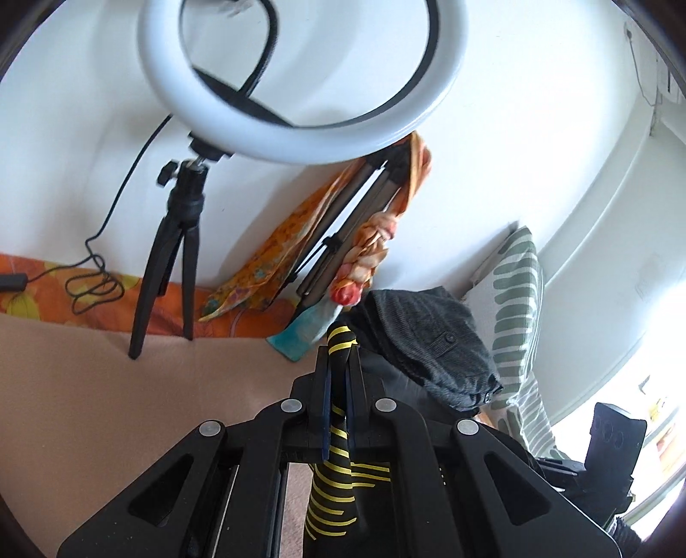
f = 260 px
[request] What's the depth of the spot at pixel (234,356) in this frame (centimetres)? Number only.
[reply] 30.8
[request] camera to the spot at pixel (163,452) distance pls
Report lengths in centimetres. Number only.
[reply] 17.1
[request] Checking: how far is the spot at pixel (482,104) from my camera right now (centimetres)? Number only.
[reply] 29.9
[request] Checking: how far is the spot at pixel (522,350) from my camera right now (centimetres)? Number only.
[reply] 59.0
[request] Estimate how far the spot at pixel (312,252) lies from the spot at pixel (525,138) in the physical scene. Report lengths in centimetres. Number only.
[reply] 50.6
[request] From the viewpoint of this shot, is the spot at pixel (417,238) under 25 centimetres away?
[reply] No.
